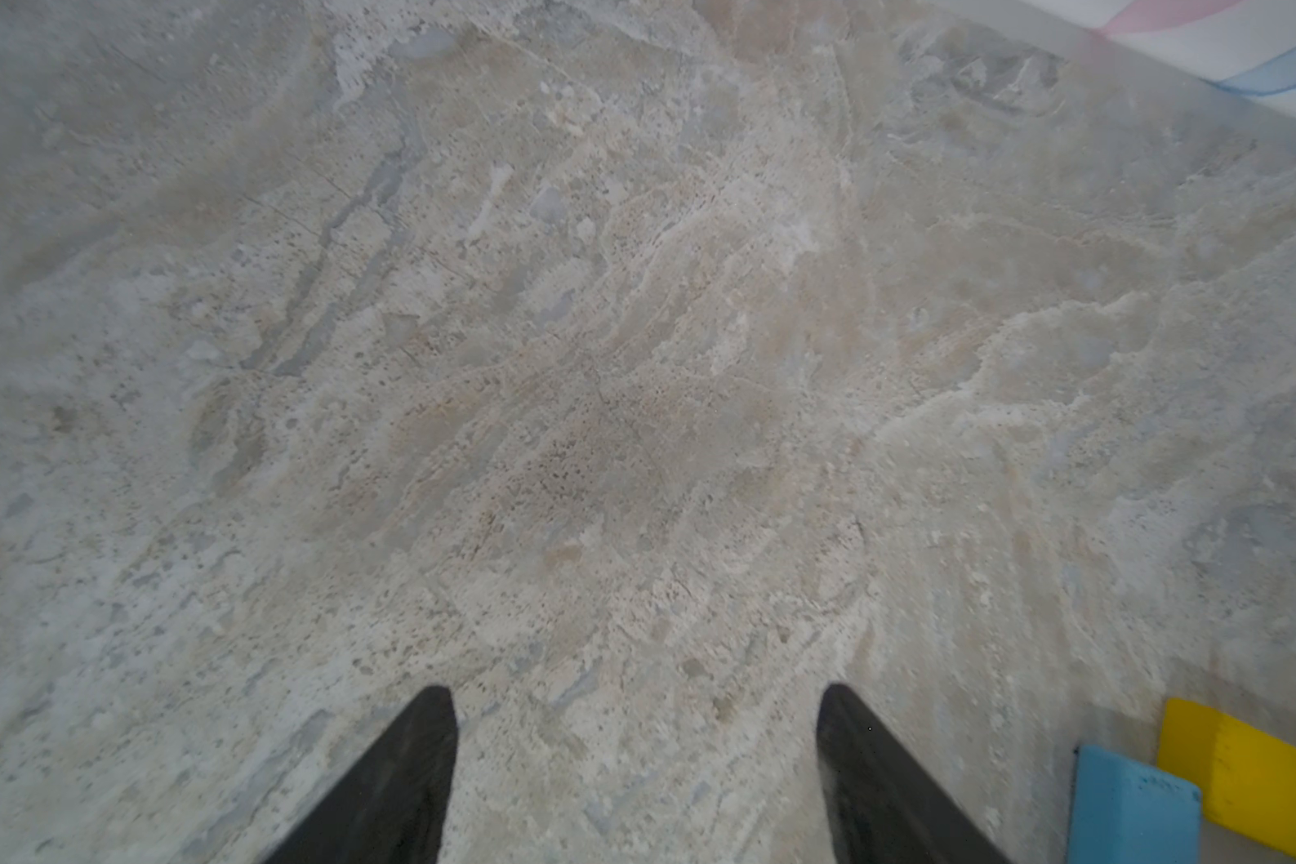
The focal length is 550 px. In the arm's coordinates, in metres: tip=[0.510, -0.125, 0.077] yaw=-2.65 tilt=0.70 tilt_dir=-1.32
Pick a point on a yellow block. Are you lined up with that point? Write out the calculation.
Yellow block: pixel (1278, 796)
Spot straight below the gripper: (597, 637)
Offset right in the picture ≈ 0.209 m
Offset up in the picture ≈ -0.050 m
Picture right, in the arm's axes = (cos(yaw), sin(yaw)) = (cos(-2.65), sin(-2.65)) = (-0.882, -0.472)
Picture up, in the arm's axes = (-sin(yaw), cos(yaw)) = (0.472, -0.882)
Move = offset right × picture right + offset up × picture up = 0.209 × (-0.882, -0.472) + (-0.050) × (0.472, -0.882) = (-0.208, -0.055) m
Goal = tip + move = (0.510, -0.125) + (-0.208, -0.055) = (0.302, -0.180) m
Distance to move = √((-0.208)² + (-0.055)²) = 0.215 m
Lined up (within 0.02 m)? 0.215 ≥ 0.02, so no
